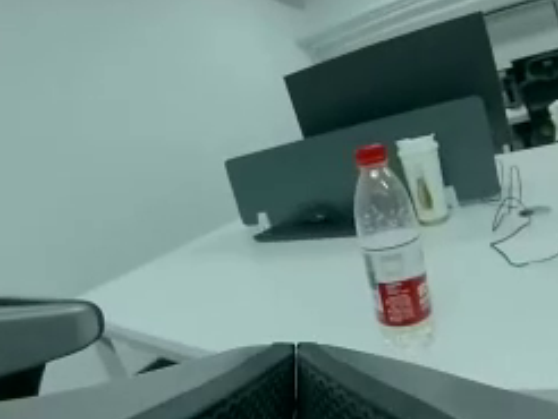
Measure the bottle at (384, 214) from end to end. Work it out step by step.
Physical span: about 19.9 cm
Edge pixels: (371, 146), (408, 331)
Span in pixels = sqrt((408 - 371)^2 + (331 - 146)^2) = 189 px
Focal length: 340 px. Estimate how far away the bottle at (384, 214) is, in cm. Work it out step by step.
Distance = focal length * physical span / span in pixels = 340 * 19.9 / 189 = 35.8 cm
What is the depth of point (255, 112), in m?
2.65
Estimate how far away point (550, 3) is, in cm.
285.3
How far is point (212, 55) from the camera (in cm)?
239.1
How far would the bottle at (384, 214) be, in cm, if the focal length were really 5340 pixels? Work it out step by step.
Distance = focal length * physical span / span in pixels = 5340 * 19.9 / 189 = 562.3 cm
